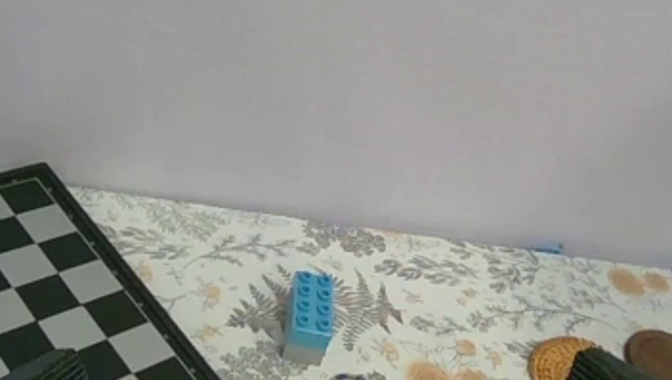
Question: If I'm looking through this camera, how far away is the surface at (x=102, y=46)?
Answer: In camera coordinates, the surface at (x=102, y=46) has a depth of 644 mm.

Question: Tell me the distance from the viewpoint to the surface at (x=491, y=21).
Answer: The camera is separated from the surface at (x=491, y=21) by 670 mm.

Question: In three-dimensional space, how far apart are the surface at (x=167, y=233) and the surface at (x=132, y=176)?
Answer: The segment joining the surface at (x=167, y=233) and the surface at (x=132, y=176) has a length of 62 mm.

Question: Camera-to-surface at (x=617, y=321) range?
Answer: The distance from the camera to the surface at (x=617, y=321) is 789 mm.

